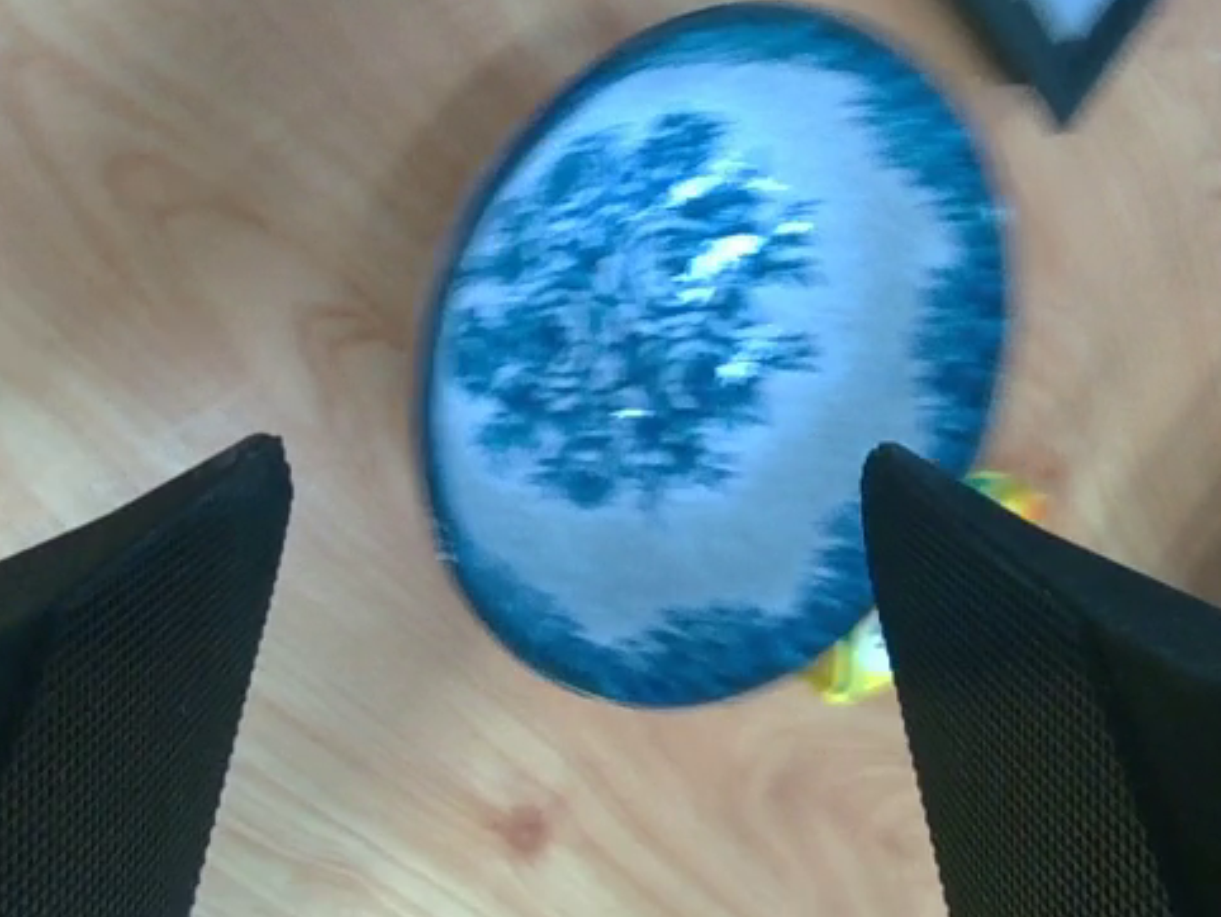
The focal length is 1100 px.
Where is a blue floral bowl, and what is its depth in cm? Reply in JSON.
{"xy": [715, 315], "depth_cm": 22.8}
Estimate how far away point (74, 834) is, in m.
0.089
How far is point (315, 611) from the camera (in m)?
0.215
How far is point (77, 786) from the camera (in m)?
0.089
